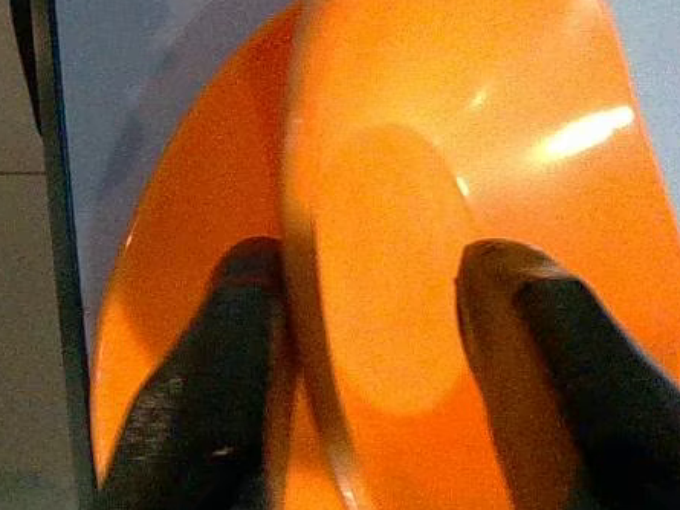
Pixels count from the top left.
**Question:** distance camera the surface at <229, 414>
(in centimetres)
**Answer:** Looks like 6.2cm.

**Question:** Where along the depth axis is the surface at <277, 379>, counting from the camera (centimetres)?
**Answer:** Somewhere near 7.0cm.

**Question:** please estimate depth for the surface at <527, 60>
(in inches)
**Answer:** It's roughly 7.3in from the lens.

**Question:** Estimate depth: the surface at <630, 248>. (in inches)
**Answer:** It's about 8.3in away.

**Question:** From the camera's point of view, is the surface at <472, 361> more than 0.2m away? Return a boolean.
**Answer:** False

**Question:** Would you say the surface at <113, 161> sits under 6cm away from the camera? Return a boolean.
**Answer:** False

